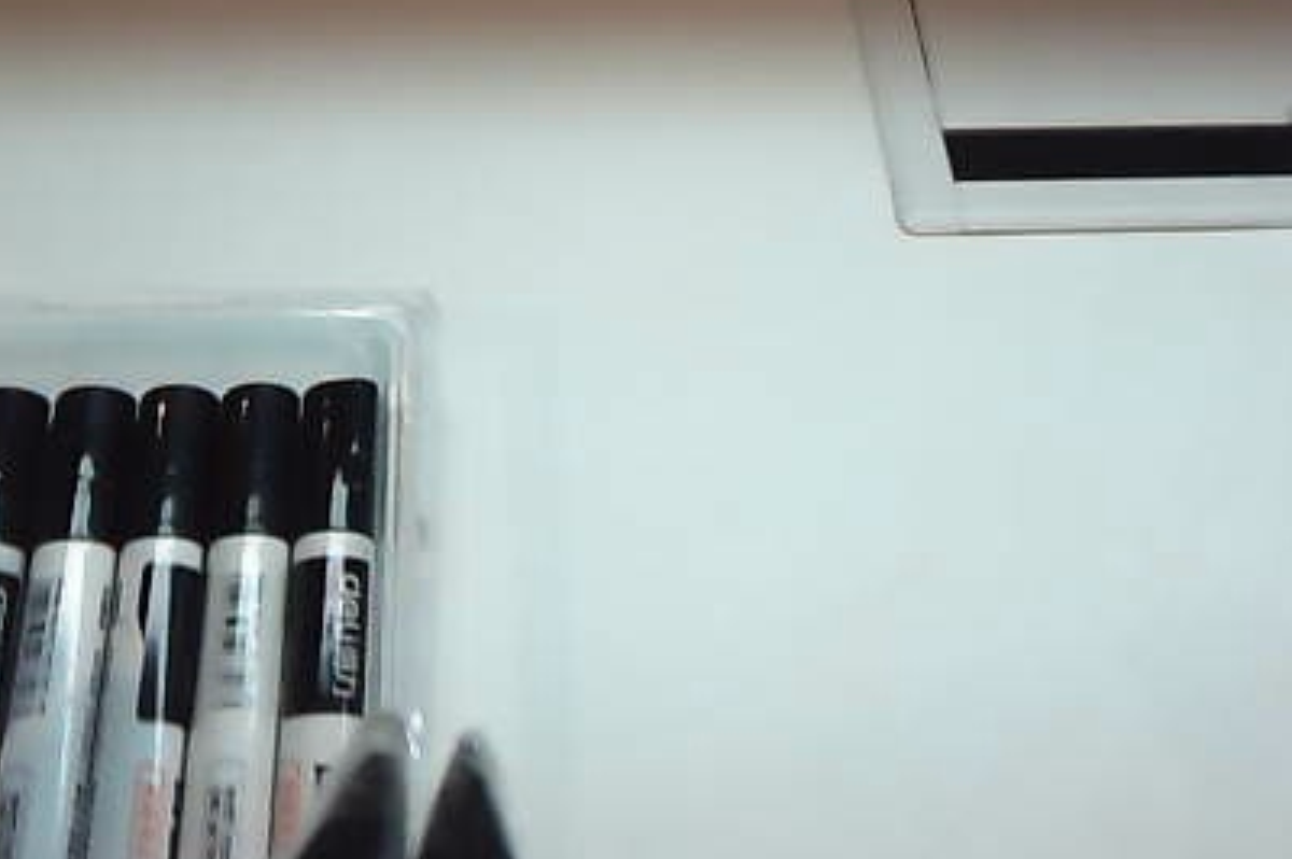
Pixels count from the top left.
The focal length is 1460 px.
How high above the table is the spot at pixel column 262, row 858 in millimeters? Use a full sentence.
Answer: Measured up from the table, the spot at pixel column 262, row 858 is at 17 millimetres.
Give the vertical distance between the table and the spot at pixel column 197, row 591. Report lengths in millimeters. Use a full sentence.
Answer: Measured up from the table, the spot at pixel column 197, row 591 is at 16 millimetres.
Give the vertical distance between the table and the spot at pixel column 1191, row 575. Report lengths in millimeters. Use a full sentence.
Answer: Relative to the table, the height of the spot at pixel column 1191, row 575 is 0 millimetres.
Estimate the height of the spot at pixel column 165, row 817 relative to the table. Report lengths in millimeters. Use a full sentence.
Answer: The spot at pixel column 165, row 817 is 17 millimetres above the table.
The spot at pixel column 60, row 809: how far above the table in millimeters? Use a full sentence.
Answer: Relative to the table, the height of the spot at pixel column 60, row 809 is 17 millimetres.
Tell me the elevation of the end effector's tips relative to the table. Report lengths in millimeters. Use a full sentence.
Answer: The fingertips are 179 millimetres off the table.
